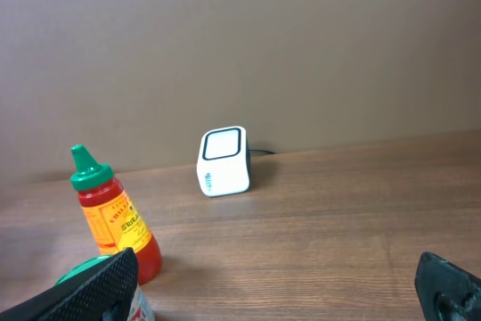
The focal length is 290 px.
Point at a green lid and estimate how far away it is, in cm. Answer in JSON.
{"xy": [94, 173], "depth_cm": 30.3}
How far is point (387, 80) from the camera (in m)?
0.555
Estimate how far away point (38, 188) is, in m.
0.718
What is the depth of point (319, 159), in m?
0.586
